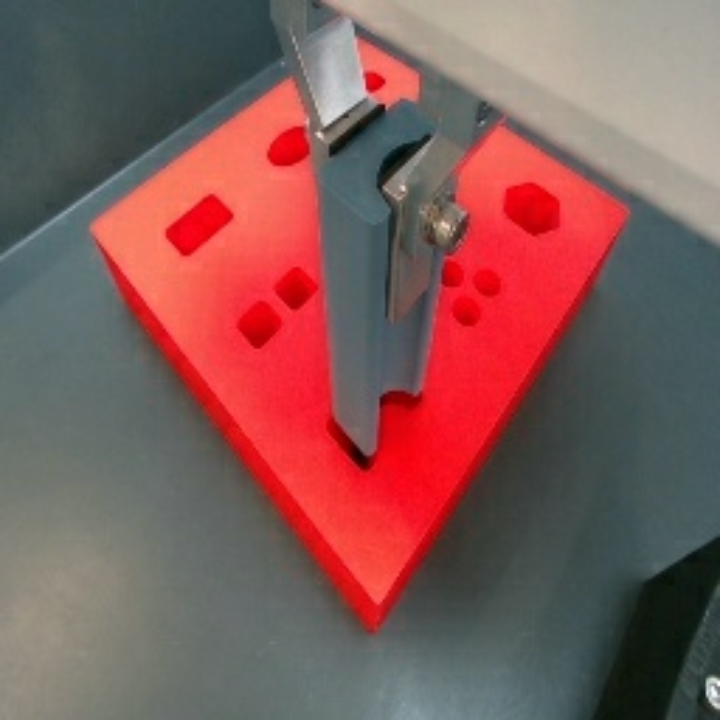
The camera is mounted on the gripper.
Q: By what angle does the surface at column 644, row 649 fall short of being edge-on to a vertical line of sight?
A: 0 deg
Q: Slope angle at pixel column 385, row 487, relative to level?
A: 2 deg
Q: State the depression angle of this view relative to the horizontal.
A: 55 deg
